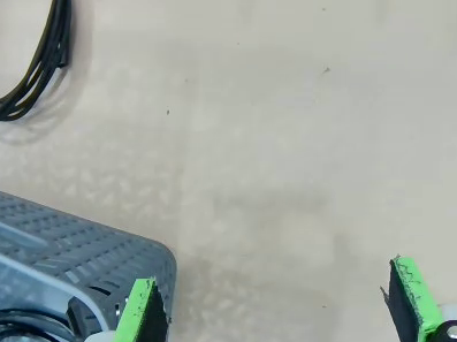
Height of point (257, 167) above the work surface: 0.0 centimeters.
